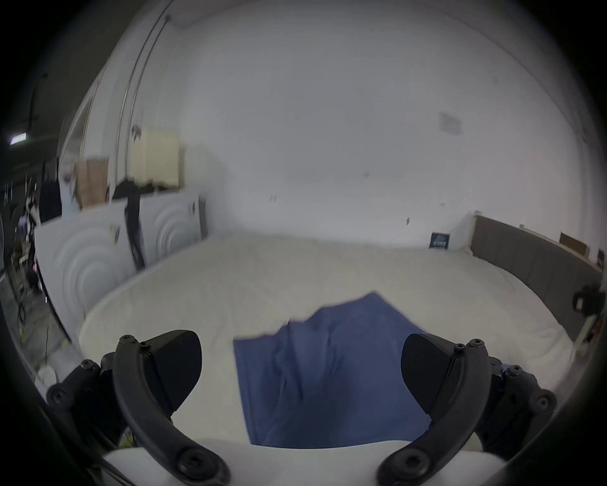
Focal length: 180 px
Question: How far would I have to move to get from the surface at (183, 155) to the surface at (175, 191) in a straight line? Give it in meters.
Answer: 0.506 m.

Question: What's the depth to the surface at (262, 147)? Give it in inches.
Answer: 45.4 in.

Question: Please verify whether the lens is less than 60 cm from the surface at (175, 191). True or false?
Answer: False.

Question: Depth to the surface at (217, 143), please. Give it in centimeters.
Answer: 119.4 cm.

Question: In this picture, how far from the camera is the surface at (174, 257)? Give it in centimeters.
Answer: 78.5 cm.

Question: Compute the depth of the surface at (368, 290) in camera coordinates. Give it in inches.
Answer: 24.2 in.

